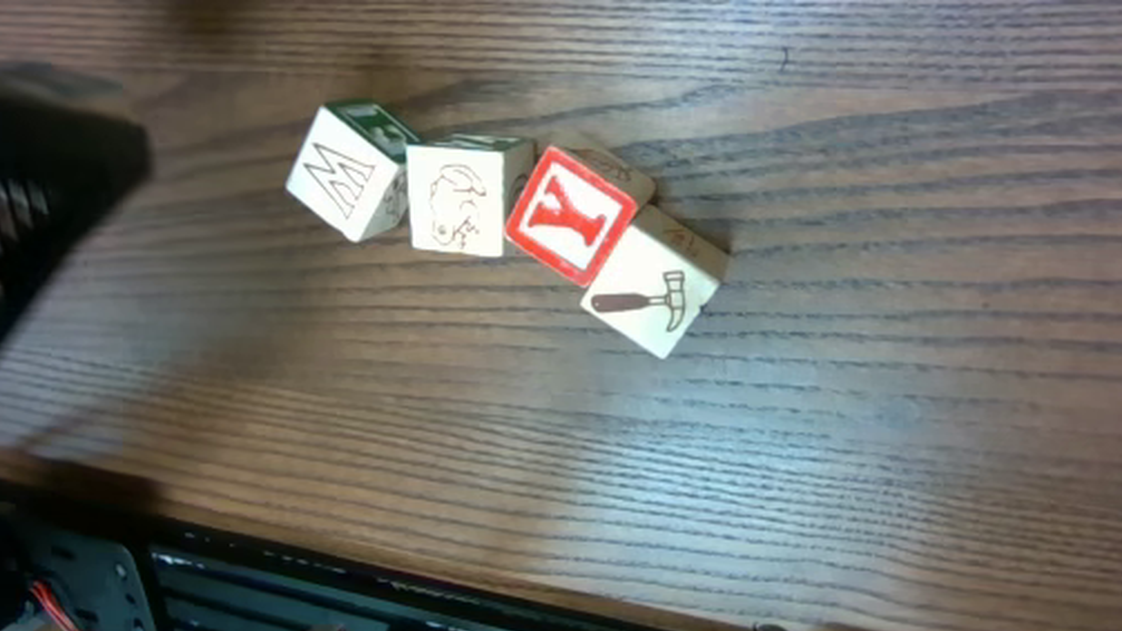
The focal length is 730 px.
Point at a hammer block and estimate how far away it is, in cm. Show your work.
Position in the image: (663, 275)
Opposite edges: (622, 332), (689, 232)
Span in pixels = sqrt((689 - 622)^2 + (332 - 232)^2) = 120 px
Actual span: about 3.5 cm
Distance = focal length * actual span / span in pixels = 730 * 3.5 / 120 = 21.3 cm
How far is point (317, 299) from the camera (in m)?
0.278
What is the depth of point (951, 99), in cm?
18.9
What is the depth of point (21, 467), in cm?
38.3
